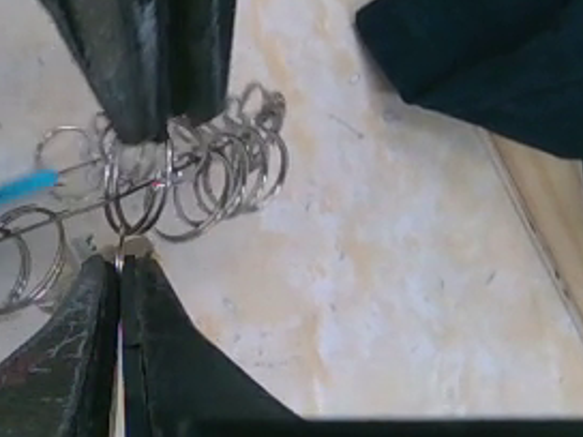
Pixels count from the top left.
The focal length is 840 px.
Q: the camera and the point at (151, 395) less than 20 centimeters apart?
1: Yes
2: No
A: 1: Yes
Q: Find the depth of the point at (253, 140).
1: 34.0 centimeters
2: 20.4 centimeters
A: 1: 34.0 centimeters
Q: camera to the point at (476, 369) longer than camera to the point at (13, 181)?
1: No
2: Yes
A: 2: Yes
